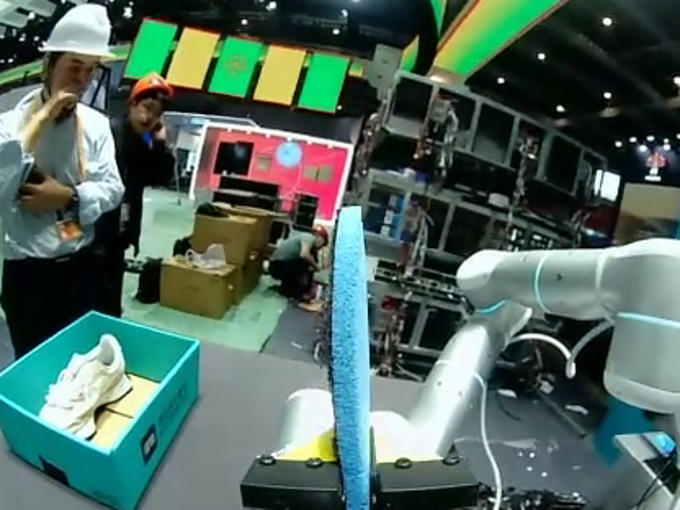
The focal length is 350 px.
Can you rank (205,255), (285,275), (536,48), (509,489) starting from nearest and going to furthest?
(509,489), (205,255), (285,275), (536,48)

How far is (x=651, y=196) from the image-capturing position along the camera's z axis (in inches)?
174.16

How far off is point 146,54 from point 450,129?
6.86m

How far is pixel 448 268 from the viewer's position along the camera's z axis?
2.41m

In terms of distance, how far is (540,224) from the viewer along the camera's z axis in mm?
2230

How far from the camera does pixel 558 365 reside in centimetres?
326.0

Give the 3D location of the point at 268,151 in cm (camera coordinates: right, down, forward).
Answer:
(-128.8, -187.3, 594.8)

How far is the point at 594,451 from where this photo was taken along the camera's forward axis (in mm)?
1698

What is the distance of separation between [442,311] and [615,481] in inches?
74.35

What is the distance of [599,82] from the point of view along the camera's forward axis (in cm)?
442.3

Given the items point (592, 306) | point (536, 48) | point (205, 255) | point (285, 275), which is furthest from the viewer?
point (536, 48)

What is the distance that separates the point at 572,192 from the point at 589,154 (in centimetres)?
35.8

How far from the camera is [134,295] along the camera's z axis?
2.93 metres

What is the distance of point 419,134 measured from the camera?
2.15 m

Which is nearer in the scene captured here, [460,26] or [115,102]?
[460,26]

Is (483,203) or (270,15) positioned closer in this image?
(483,203)

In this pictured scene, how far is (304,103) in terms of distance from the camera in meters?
6.04

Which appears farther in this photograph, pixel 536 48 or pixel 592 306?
pixel 536 48

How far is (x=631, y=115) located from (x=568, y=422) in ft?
20.36

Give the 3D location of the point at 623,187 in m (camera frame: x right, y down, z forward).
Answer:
(5.453, -1.568, 5.026)

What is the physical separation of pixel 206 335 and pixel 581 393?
3.55 m

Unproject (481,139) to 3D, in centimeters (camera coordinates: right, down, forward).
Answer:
(93.9, -81.6, 214.5)

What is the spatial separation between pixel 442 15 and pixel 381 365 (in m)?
5.24
